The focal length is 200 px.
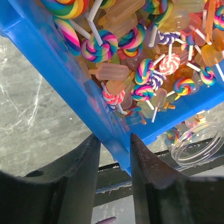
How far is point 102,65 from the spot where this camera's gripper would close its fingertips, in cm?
5.7

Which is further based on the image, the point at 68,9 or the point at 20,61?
the point at 20,61

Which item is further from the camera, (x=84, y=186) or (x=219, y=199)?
(x=84, y=186)

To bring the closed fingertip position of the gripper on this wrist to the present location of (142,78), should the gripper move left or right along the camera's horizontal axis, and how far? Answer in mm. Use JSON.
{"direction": "right", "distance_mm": 27}

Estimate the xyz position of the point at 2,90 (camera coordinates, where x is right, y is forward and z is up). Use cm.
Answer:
(-10.9, 20.7, 2.1)

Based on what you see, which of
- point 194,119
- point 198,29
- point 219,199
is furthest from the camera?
point 194,119

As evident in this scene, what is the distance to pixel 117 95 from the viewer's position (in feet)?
0.615

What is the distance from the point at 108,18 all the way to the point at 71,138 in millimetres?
183

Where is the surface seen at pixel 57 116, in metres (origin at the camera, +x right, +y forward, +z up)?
(-0.066, 0.248, -0.005)

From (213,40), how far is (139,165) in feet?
0.512

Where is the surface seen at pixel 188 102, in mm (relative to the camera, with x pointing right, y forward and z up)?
(93, 241, 11)

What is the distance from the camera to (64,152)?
0.292 m

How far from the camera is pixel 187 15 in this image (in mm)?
155

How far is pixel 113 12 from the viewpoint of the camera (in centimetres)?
13.3

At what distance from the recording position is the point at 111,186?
390 mm

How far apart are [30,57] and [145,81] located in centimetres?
13.1

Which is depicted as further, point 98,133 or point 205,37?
point 205,37

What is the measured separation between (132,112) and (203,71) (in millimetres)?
89

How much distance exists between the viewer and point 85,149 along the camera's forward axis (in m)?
0.105

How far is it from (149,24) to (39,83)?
0.126 metres

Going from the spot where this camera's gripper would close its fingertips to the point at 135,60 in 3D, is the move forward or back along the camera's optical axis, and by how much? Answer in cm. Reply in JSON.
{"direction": "forward", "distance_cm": 3.5}

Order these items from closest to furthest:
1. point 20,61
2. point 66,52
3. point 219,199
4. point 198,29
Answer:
1. point 219,199
2. point 66,52
3. point 198,29
4. point 20,61

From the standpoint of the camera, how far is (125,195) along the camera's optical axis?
0.429m

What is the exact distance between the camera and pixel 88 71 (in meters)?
0.160

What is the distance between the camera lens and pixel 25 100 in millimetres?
222

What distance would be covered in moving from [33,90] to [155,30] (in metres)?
0.138

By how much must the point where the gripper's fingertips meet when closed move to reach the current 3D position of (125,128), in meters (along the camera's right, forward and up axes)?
(0.014, 0.086, -0.001)
